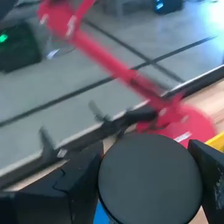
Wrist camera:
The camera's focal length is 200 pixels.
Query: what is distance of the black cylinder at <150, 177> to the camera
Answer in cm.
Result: about 8.1 centimetres
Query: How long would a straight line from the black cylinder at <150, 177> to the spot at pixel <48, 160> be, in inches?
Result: about 12.1 inches
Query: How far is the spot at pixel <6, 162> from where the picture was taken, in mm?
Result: about 1519 millimetres
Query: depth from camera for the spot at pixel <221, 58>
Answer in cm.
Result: about 213.9 centimetres
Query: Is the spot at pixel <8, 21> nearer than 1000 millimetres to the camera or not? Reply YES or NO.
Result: NO
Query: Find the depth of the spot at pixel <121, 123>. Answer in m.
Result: about 0.391 metres
